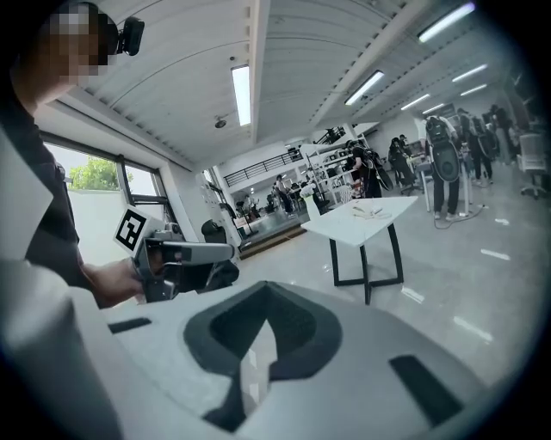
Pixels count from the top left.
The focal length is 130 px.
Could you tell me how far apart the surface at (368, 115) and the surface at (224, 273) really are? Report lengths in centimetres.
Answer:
646.7
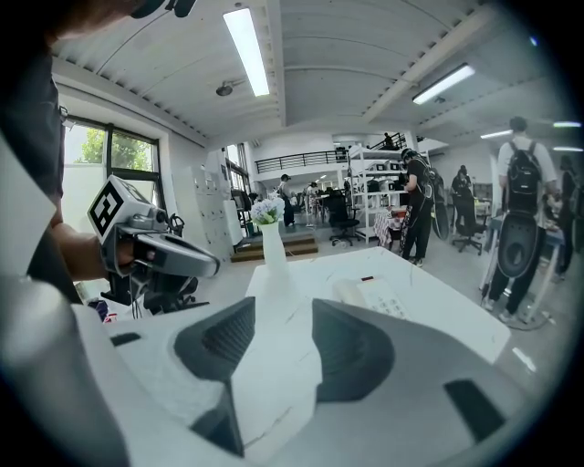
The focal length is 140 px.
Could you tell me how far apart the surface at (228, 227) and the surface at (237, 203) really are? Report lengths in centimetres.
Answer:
155.7
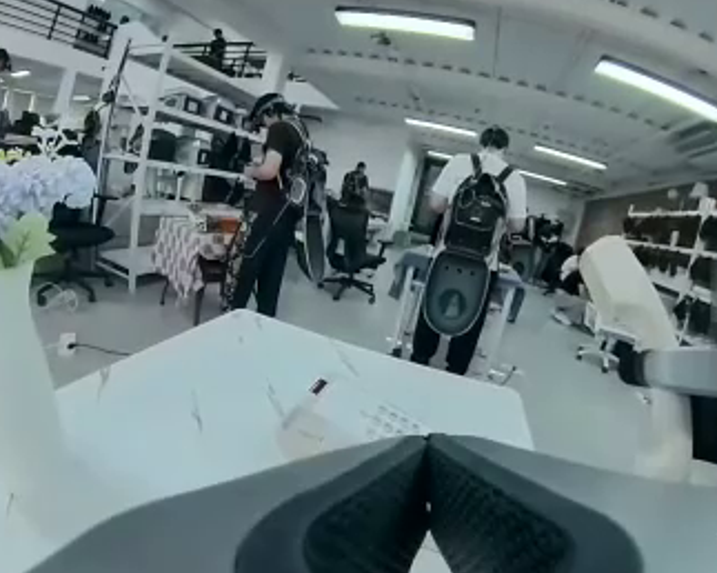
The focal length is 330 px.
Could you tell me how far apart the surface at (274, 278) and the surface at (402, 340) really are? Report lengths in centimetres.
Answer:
100.7
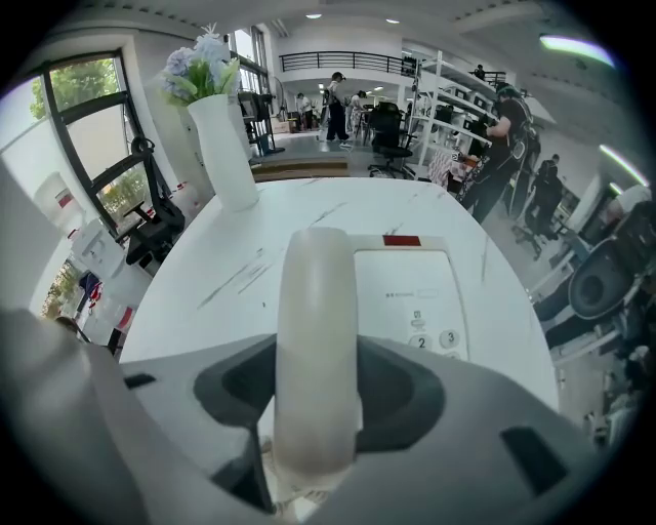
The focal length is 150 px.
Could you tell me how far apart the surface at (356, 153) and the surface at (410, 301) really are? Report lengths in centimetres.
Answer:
295.8
